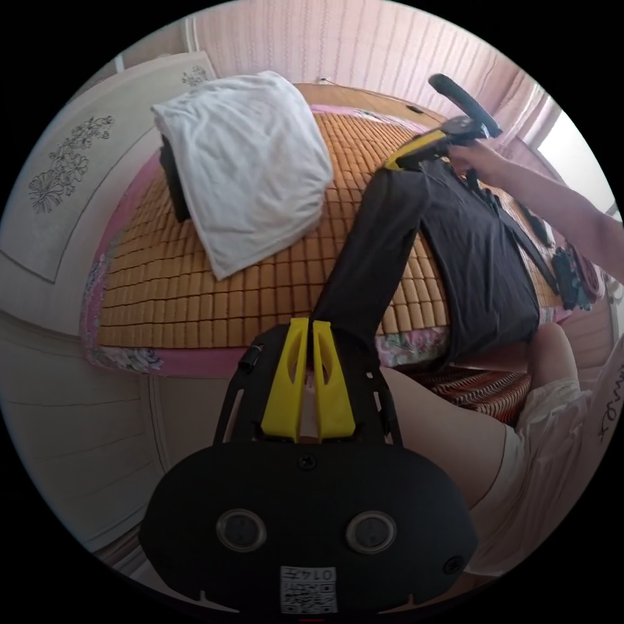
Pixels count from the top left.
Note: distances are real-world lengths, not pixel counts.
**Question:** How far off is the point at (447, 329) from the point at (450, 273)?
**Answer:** 11.5 centimetres

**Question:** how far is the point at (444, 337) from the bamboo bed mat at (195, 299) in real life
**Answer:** About 46.4 centimetres apart.

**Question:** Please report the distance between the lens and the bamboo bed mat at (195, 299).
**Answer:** It's about 28.1 centimetres away.

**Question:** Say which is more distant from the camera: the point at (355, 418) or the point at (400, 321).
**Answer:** Farther: the point at (400, 321)

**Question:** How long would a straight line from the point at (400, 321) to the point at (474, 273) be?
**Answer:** Around 25.2 centimetres.

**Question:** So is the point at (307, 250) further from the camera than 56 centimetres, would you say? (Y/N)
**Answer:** N

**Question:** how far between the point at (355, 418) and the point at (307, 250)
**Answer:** They're about 28.9 centimetres apart.

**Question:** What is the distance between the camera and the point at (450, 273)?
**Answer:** I'd say 31.1 centimetres.

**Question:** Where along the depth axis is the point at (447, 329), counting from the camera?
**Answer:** Maybe 29.7 centimetres.

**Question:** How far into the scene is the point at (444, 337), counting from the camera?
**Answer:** Around 30.2 centimetres.

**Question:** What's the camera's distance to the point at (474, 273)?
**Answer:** Estimated at 32.2 centimetres.

